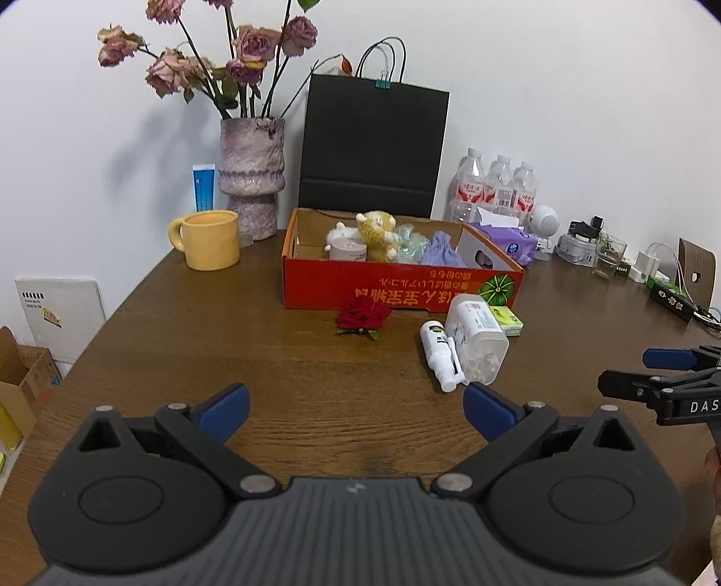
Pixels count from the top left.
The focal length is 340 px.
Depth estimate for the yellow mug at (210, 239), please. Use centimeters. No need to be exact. 48 cm
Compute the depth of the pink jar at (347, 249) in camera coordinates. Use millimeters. 487 mm
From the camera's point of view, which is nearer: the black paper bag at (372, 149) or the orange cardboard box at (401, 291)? the orange cardboard box
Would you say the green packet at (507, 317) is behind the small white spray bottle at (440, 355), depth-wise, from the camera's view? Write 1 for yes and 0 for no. 1
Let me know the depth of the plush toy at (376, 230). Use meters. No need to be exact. 0.48 m
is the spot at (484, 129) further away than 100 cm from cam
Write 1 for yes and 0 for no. 0
